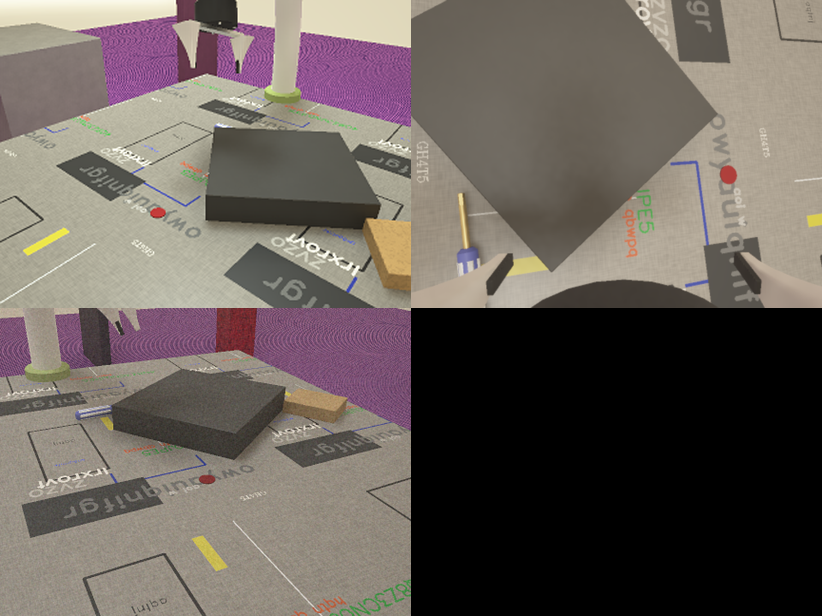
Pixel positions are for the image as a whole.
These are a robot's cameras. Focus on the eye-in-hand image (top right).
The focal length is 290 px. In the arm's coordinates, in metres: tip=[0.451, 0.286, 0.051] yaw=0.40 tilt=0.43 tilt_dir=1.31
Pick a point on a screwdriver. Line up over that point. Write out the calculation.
Screwdriver: at (468, 252)
Spot straight below the gripper: (586, 232)
Error right in the picture ≈ -0.091 m
Error up in the picture ≈ -0.015 m
Picture right, in the arm's axes = (cos(yaw), sin(yaw)) = (cos(0.40), sin(0.40)) = (0.921, 0.389)
Picture up, in the arm's axes = (-sin(yaw), cos(yaw)) = (-0.389, 0.921)
Move = error right × picture right + error up × picture up = -0.091 × (0.921, 0.389) + (-0.015) × (-0.389, 0.921) = (-0.078, -0.049) m
New position = tip + move = (0.451, 0.286) + (-0.078, -0.049) = (0.373, 0.237) m
Length of the move = √((-0.078)² + (-0.049)²) = 0.092 m
Lined up already (within 0.02 m)? 0.092 ≥ 0.02, so no
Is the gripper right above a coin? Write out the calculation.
Coin: at (728, 175)
Spot straight below the gripper: (586, 232)
Error right in the picture ≈ 0.165 m
Error up in the picture ≈ 0.054 m
Picture right, in the arm's axes = (cos(yaw), sin(yaw)) = (cos(0.40), sin(0.40)) = (0.921, 0.389)
Picture up, in the arm's axes = (-sin(yaw), cos(yaw)) = (-0.389, 0.921)
Move = error right × picture right + error up × picture up = 0.165 × (0.921, 0.389) + 0.054 × (-0.389, 0.921) = (0.131, 0.114) m
New position = tip + move = (0.451, 0.286) + (0.131, 0.114) = (0.582, 0.400) m
Length of the move = √(0.131² + 0.114²) = 0.174 m
Lined up (within 0.02 m)? 0.174 ≥ 0.02, so no
